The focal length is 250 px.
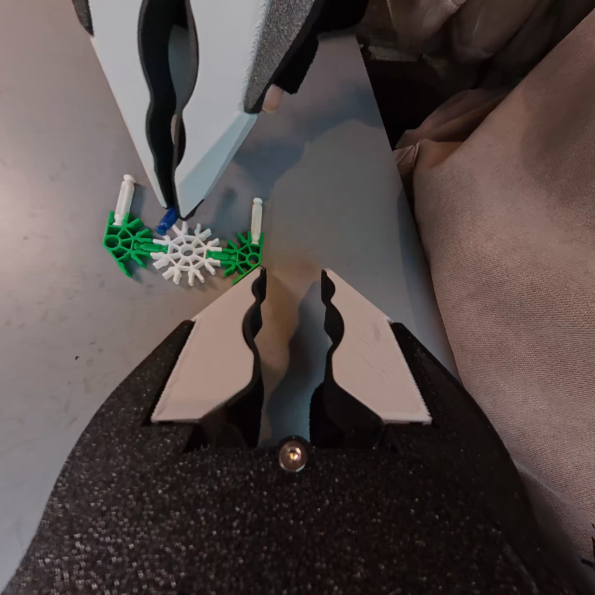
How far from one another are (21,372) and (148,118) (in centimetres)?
13.0

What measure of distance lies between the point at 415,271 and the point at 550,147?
92mm

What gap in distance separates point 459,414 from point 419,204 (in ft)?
0.527

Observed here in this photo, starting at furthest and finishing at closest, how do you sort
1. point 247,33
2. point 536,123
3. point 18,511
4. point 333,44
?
point 333,44, point 536,123, point 18,511, point 247,33

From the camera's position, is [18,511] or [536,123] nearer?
[18,511]

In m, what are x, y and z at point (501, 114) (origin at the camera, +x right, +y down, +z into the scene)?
(0.127, -0.113, 0.155)

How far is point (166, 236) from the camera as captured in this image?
145 mm

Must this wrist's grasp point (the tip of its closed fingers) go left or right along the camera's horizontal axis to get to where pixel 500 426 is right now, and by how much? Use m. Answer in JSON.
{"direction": "right", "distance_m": 0.120}

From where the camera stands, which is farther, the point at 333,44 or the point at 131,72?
the point at 333,44

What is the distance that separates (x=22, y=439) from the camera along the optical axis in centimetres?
11.2

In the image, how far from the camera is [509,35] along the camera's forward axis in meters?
0.229

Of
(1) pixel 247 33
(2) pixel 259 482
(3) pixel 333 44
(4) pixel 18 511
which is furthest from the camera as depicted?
(3) pixel 333 44

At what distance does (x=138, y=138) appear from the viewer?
0.109 metres

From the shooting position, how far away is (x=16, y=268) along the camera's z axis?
4.98 inches

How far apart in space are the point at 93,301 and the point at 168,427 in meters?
0.108

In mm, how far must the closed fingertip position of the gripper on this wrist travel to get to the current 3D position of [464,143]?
137

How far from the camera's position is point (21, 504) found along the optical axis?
4.19 inches

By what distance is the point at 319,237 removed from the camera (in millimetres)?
174

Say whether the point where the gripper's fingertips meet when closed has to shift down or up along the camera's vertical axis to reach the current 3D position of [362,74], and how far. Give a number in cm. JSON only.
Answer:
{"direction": "up", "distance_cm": 18.3}

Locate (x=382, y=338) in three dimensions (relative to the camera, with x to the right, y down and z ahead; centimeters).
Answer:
(3.0, 1.4, 8.8)

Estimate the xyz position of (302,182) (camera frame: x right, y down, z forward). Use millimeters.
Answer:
(4, -84, 181)

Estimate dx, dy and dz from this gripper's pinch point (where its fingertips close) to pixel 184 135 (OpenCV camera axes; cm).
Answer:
(-4.9, -5.6, -4.4)

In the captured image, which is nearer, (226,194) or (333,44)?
(226,194)

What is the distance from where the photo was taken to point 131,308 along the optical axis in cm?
13.5

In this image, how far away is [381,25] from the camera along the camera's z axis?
9.28 inches

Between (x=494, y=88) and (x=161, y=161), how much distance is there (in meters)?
0.311

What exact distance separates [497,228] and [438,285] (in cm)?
4.8
